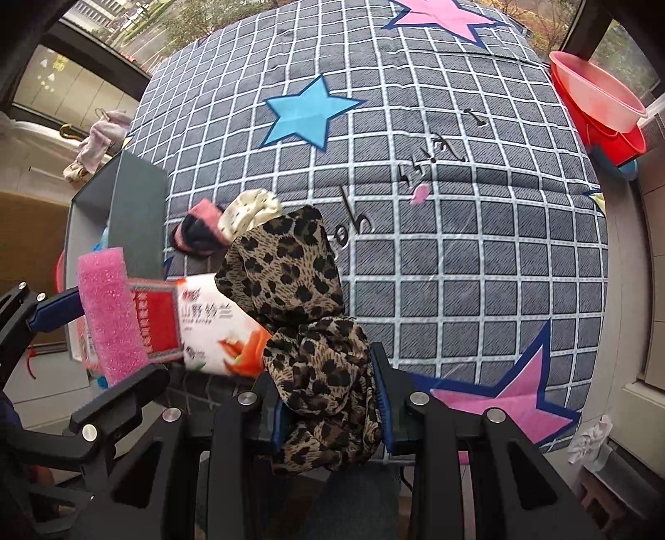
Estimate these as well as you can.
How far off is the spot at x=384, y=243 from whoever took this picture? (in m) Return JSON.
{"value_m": 0.239}

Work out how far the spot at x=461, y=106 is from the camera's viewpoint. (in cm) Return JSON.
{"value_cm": 22.1}

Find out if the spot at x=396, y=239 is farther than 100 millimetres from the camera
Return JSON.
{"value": true}

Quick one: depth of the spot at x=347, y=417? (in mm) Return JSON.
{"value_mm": 87}

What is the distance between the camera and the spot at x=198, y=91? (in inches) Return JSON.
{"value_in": 12.2}

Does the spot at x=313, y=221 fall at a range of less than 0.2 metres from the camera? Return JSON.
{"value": true}

